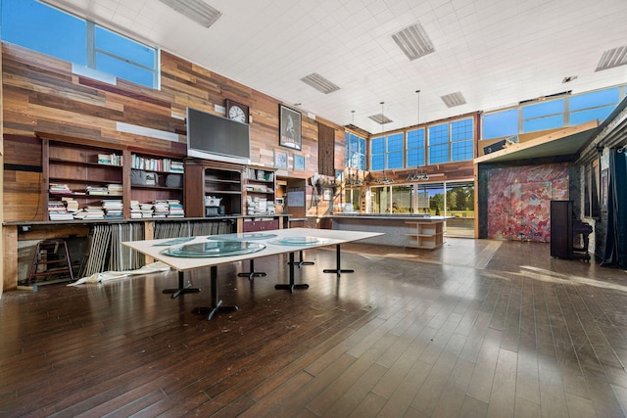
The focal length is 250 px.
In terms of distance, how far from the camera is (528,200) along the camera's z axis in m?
7.92

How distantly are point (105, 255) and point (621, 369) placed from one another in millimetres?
5908

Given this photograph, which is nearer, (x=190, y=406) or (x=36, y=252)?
(x=190, y=406)

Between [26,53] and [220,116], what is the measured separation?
313cm

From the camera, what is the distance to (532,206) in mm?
7867

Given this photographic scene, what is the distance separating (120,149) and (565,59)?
9.50 metres

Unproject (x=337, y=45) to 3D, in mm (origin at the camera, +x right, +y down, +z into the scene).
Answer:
(498, -3396, 5246)

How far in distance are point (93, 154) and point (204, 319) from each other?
382cm

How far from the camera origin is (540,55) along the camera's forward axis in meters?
5.62

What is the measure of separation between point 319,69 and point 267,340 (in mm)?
6116

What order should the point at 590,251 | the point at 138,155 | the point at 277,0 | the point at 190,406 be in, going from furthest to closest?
the point at 590,251 > the point at 138,155 > the point at 277,0 > the point at 190,406

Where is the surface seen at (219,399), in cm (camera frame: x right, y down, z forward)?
(-52, 106, 140)

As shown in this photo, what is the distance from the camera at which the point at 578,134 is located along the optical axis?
5039 mm

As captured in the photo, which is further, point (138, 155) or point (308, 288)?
point (138, 155)

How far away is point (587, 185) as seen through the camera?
6.25 meters

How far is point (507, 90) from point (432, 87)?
2265 millimetres

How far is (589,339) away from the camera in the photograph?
2039 millimetres

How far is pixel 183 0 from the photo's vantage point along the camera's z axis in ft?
13.1

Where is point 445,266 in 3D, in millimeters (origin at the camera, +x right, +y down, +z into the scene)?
(2373, 1041, 4551)

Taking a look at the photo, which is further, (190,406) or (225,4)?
(225,4)

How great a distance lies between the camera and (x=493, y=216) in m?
8.49

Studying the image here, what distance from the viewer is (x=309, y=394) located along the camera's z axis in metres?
1.44

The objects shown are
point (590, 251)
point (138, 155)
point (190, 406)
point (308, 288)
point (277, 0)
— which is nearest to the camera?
point (190, 406)
